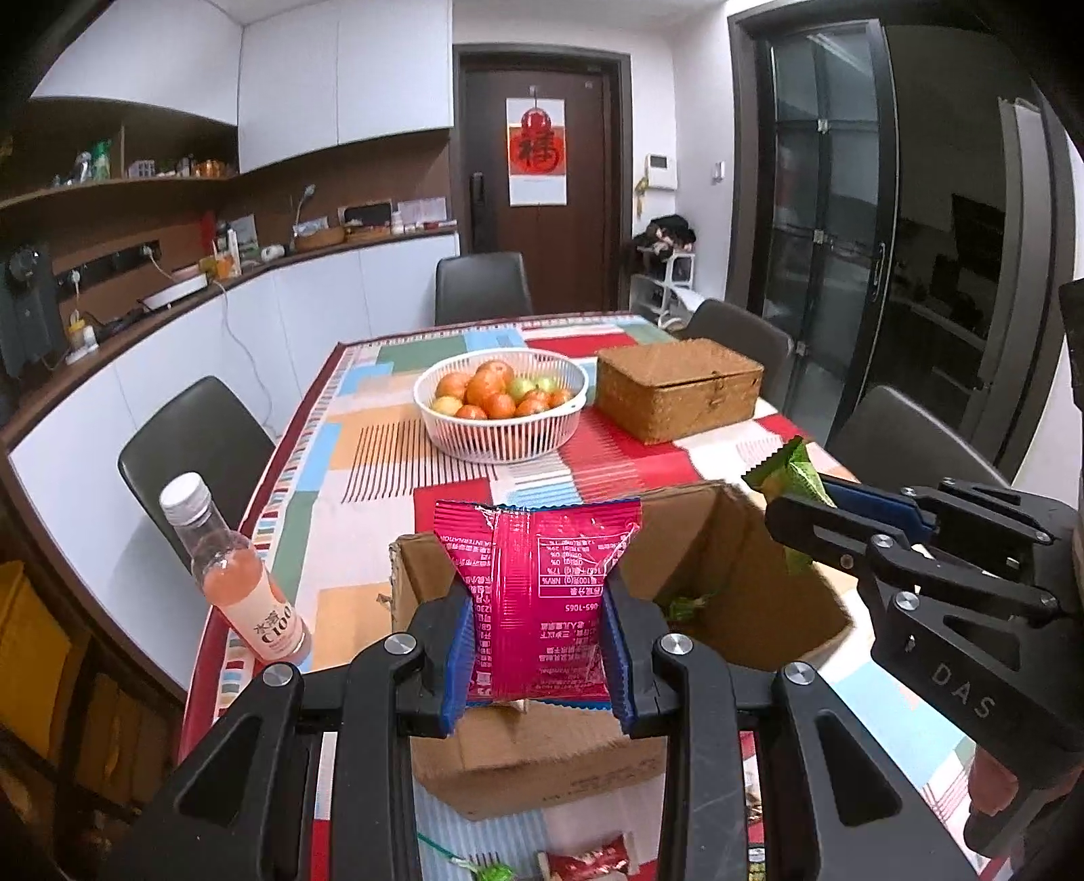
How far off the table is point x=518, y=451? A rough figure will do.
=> It's 2cm up.
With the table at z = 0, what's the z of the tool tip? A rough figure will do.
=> I'd estimate 22cm.
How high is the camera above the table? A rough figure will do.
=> The camera is at 32cm.
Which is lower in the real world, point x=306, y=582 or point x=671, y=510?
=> It's point x=306, y=582.
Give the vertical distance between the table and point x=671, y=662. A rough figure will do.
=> Its height is 25cm.
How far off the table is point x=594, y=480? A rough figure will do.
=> Its height is 0cm.
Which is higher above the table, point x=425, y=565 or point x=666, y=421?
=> Point x=425, y=565 is higher.
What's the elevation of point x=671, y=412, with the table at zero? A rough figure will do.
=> Its height is 5cm.
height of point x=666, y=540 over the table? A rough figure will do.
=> Its height is 10cm.
